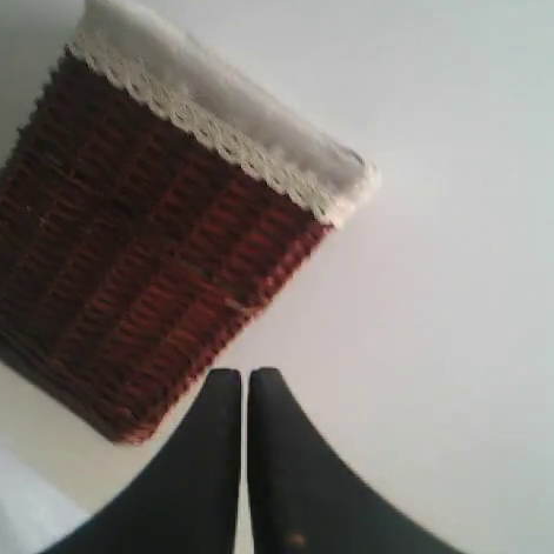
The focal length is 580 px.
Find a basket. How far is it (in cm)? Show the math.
Location: (122, 248)
Edge pixels: (16, 146), (239, 330)
Size in the image = sqrt((239 - 16)^2 + (330 - 146)^2) = 289 px
True size ≈ 26.1 cm
Distance = focal length * true size / size in the image = 580 * 26.1 / 289 = 52.4 cm
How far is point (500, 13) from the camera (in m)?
0.600
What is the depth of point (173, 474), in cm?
7.8
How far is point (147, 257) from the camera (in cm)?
52.6
